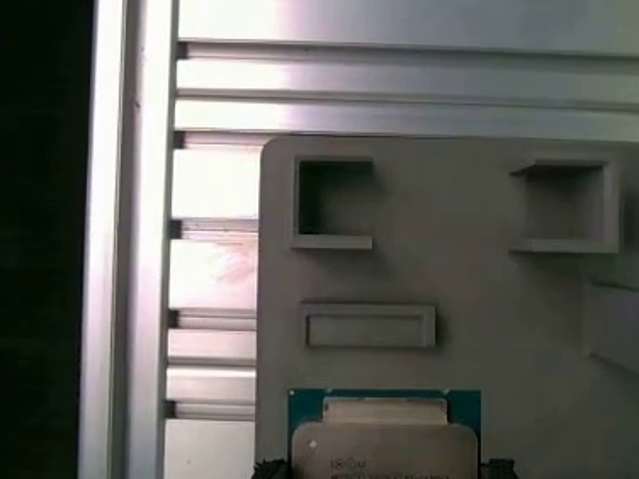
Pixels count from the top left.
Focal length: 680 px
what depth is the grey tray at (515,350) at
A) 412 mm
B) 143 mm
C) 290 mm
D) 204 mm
C

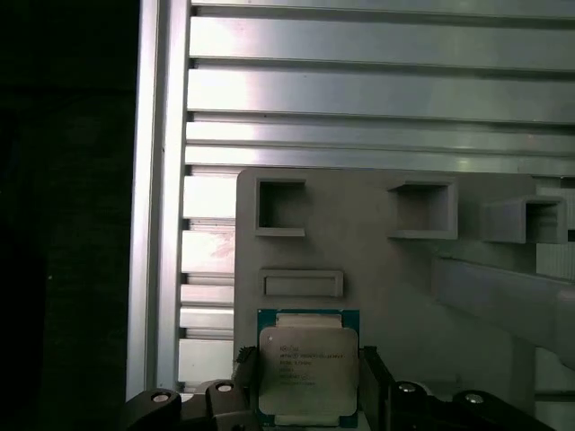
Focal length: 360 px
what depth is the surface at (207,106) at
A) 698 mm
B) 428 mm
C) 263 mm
C

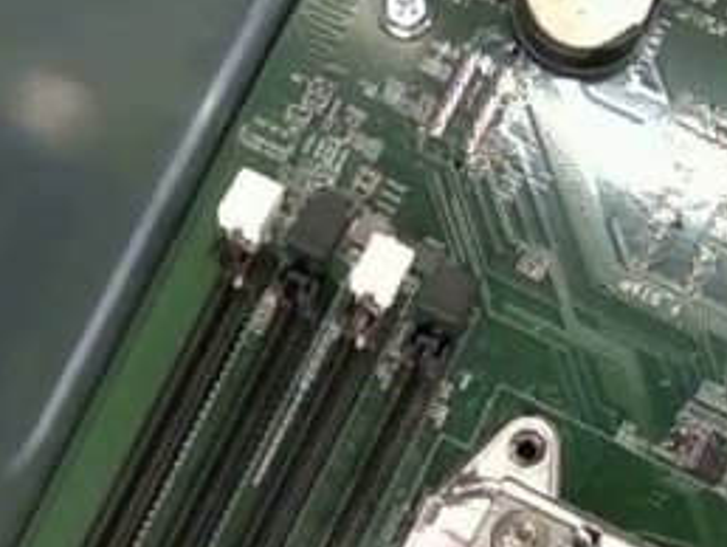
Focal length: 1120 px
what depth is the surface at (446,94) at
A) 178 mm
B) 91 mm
A

